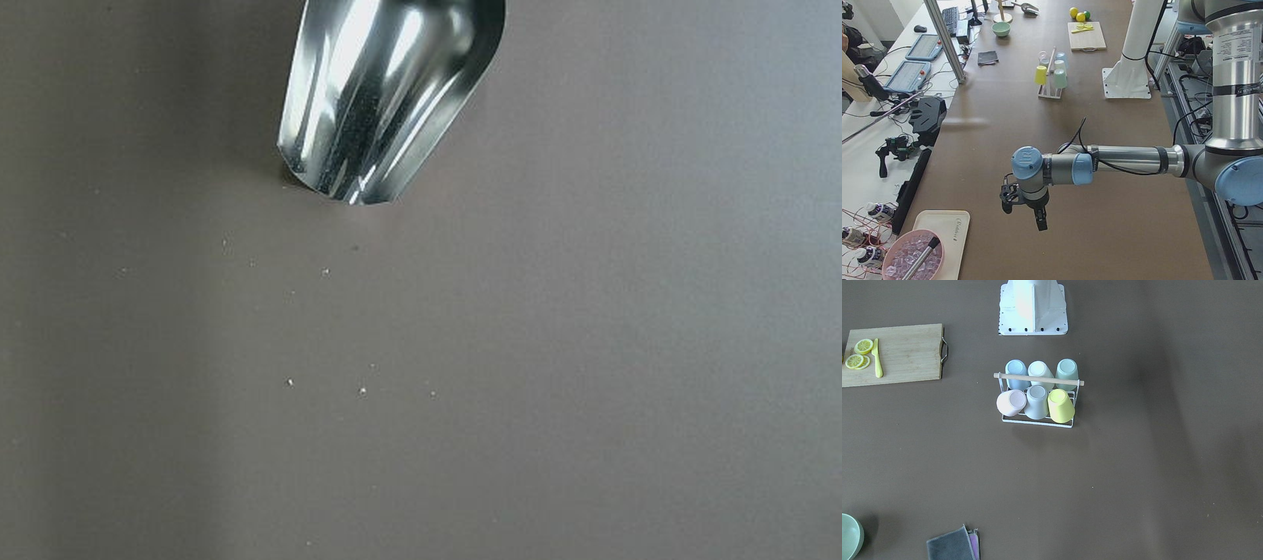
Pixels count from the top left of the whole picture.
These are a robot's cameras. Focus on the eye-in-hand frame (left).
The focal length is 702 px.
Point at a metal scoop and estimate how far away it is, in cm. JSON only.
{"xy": [385, 62], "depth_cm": 35.8}
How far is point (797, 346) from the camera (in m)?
0.396
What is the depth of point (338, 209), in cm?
37.9
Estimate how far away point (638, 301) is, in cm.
39.0
